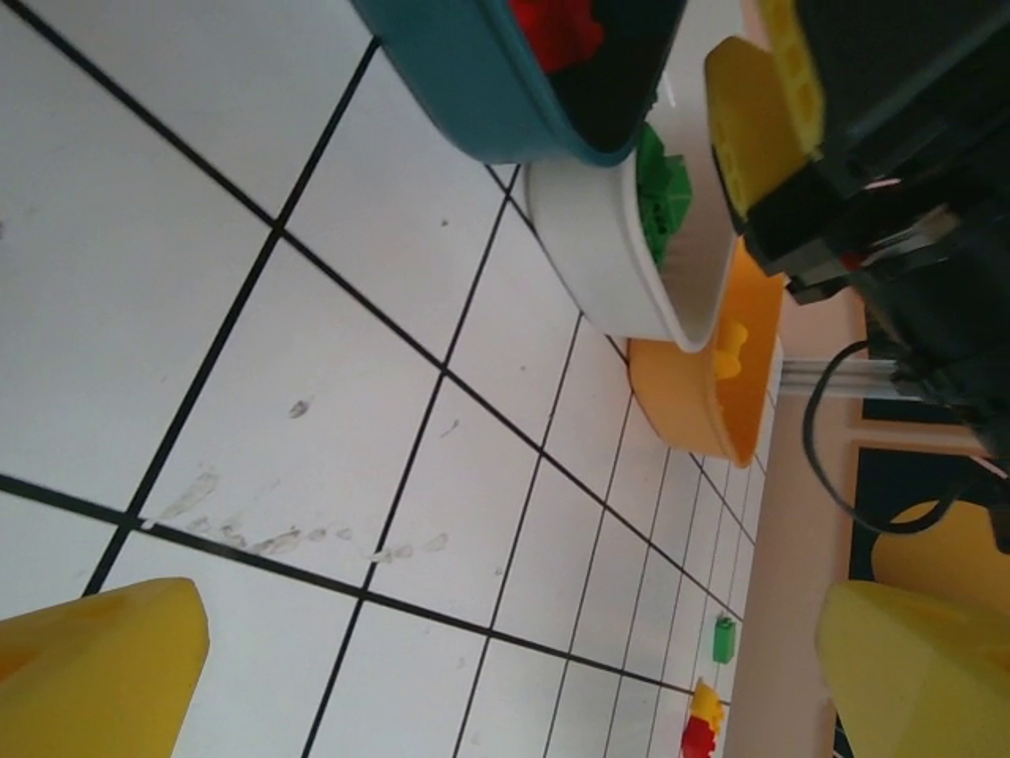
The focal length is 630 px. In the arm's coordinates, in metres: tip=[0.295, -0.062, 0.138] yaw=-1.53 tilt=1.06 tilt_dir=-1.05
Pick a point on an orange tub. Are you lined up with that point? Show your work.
Orange tub: pixel (695, 403)
Where the gripper would land if lowered straight down: (98, 501)
Error right in the image ≈ 0.348 m
Error up in the image ≈ 0.006 m
Image right, in the arm's axes = (cos(yaw), sin(yaw)) = (cos(-1.53), sin(-1.53)) = (0.041, -0.999)
Image up, in the arm's axes = (-sin(yaw), cos(yaw)) = (0.999, 0.041)
Move = error right × image right + error up × image up = 0.348 × (0.041, -0.999) + 0.006 × (0.999, 0.041) = (0.020, -0.347) m
New position = tip + move = (0.295, -0.062) + (0.020, -0.347) = (0.315, -0.409) m
Distance to move = √(0.020² + (-0.347)²) = 0.348 m
Lined up (within 0.02 m)? 0.348 ≥ 0.02, so no
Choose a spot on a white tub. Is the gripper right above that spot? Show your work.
White tub: pixel (592, 253)
Where the gripper would land if lowered straight down: (98, 501)
Error right in the image ≈ 0.218 m
Error up in the image ≈ 0.090 m
Image right, in the arm's axes = (cos(yaw), sin(yaw)) = (cos(-1.53), sin(-1.53)) = (0.041, -0.999)
Image up, in the arm's axes = (-sin(yaw), cos(yaw)) = (0.999, 0.041)
Move = error right × image right + error up × image up = 0.218 × (0.041, -0.999) + 0.090 × (0.999, 0.041) = (0.099, -0.214) m
New position = tip + move = (0.295, -0.062) + (0.099, -0.214) = (0.394, -0.276) m
Distance to move = √(0.099² + (-0.214)²) = 0.236 m
Lined up (within 0.02 m)? 0.236 ≥ 0.02, so no
